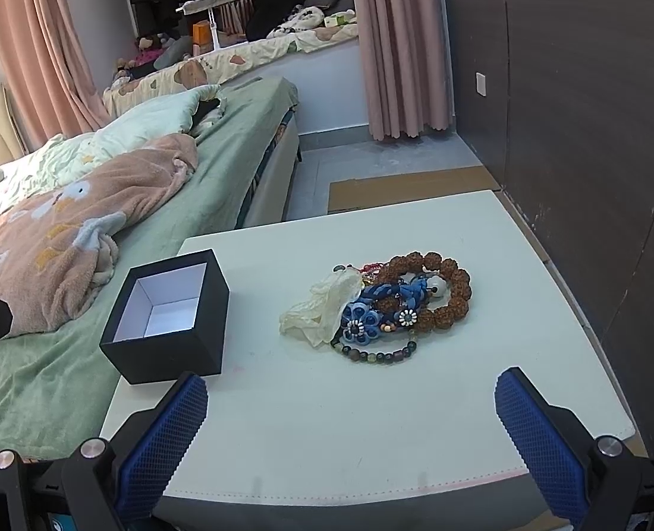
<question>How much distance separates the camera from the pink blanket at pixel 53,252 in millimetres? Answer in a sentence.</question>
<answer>It's roughly 438 millimeters from the lens.</answer>
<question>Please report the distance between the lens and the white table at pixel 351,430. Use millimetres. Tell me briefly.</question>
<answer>About 246 millimeters.</answer>
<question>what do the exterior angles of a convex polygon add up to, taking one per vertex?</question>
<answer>They always add up to 360 degrees.</answer>
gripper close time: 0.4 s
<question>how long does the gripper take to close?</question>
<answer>0.4 s</answer>
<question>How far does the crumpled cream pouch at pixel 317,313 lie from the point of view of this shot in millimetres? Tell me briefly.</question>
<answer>Close to 321 millimeters.</answer>
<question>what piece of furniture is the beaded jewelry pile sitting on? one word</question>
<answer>table</answer>
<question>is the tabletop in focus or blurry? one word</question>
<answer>focus</answer>
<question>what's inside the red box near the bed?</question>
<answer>box is black, and it's empty</answer>
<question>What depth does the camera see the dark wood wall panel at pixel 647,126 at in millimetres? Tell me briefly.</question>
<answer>425 millimeters.</answer>
